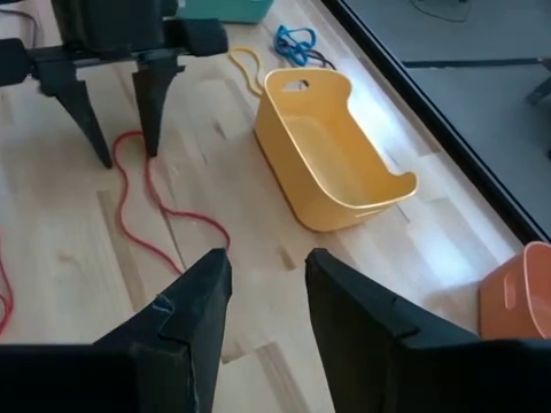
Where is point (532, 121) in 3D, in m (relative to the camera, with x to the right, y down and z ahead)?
(1.637, -0.550, 2.552)

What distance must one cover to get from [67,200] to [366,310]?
0.263 m

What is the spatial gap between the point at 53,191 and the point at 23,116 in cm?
8.0

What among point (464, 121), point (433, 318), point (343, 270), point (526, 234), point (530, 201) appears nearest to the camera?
point (433, 318)

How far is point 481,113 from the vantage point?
2394mm

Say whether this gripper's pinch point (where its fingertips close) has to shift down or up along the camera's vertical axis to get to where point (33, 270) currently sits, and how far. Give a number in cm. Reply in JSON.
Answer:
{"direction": "down", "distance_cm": 2.5}

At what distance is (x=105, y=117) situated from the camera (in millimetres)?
321

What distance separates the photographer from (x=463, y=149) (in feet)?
1.531

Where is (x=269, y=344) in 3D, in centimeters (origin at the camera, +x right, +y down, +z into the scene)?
(-0.5, 9.9, 26.8)

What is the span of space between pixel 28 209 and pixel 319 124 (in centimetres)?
28.8

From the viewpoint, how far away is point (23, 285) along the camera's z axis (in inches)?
8.92

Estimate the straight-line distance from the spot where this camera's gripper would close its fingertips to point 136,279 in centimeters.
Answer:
18.0

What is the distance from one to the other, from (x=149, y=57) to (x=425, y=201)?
1.012ft

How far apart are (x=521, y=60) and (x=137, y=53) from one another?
141.42 inches

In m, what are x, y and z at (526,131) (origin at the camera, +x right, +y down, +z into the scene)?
(1.538, -0.465, 2.450)

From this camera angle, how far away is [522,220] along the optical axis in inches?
16.98

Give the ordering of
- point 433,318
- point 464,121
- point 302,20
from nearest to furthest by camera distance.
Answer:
point 433,318 < point 302,20 < point 464,121

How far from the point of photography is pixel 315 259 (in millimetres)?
99

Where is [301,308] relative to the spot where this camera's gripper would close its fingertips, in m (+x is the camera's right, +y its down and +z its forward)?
(0.020, 0.061, 0.183)

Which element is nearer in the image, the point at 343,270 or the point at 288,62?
the point at 343,270

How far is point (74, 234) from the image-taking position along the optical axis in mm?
257

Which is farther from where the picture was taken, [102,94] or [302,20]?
[302,20]

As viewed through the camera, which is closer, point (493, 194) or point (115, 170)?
point (115, 170)

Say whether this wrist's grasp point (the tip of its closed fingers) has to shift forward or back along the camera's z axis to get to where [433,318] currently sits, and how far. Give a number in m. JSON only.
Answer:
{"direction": "back", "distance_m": 0.039}

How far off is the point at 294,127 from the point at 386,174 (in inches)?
4.17

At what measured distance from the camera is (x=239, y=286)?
0.283m

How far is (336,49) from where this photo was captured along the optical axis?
52.0 cm
